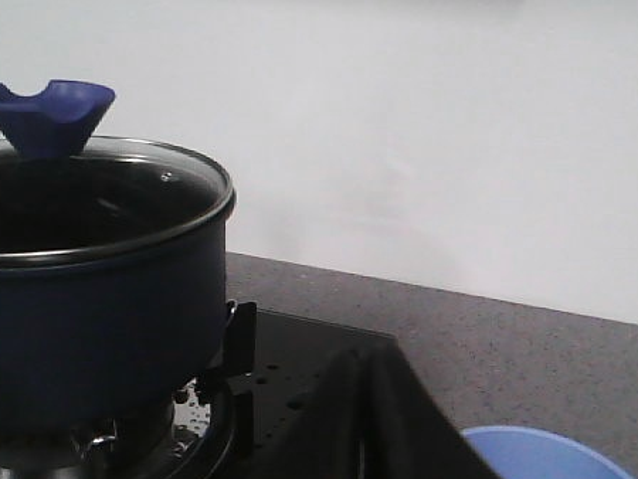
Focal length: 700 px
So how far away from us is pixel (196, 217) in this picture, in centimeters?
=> Maybe 32.9 cm.
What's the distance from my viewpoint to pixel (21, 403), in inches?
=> Close to 12.0 in.
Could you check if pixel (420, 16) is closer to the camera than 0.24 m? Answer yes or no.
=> No.
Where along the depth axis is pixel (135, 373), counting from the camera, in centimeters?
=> I'd say 32.0 cm.
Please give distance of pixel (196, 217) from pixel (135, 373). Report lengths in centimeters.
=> Approximately 7.4 cm.
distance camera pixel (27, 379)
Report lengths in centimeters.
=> 30.0 cm from the camera.
